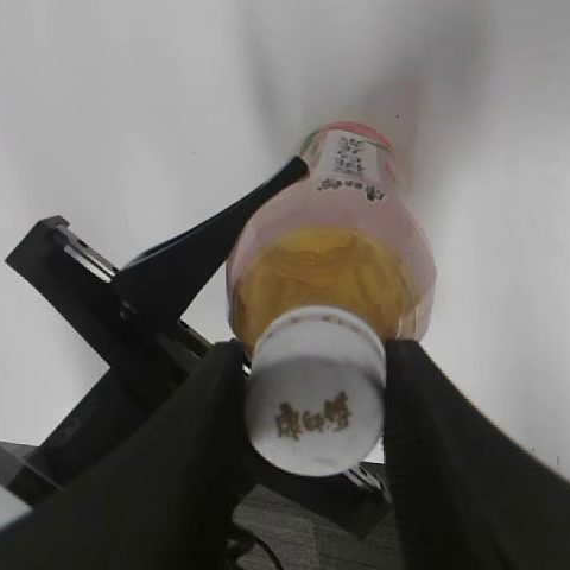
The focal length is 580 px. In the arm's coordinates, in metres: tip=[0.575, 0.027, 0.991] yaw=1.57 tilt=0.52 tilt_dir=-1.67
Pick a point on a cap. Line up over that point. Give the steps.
Cap: at (316, 407)
Spot straight below the gripper: (316, 385)
Gap right in the image ≈ 0.005 m
Gap up in the image ≈ 0.002 m
Image right, in the arm's axes = (cos(yaw), sin(yaw)) = (cos(1.57), sin(1.57)) = (0.001, 1.000)
Image up, in the arm's axes = (-sin(yaw), cos(yaw)) = (-1.000, 0.001)
Move = gap right · image right + gap up · image up = 0.005 · (0.001, 1.000) + 0.002 · (-1.000, 0.001) = (-0.002, 0.005) m
New position = tip + move = (0.575, 0.027) + (-0.002, 0.005) = (0.573, 0.032) m
Distance to move = √((-0.002)² + 0.005²) = 0.005 m
Already lined up (within 0.02 m)? 0.005 < 0.02, so yes
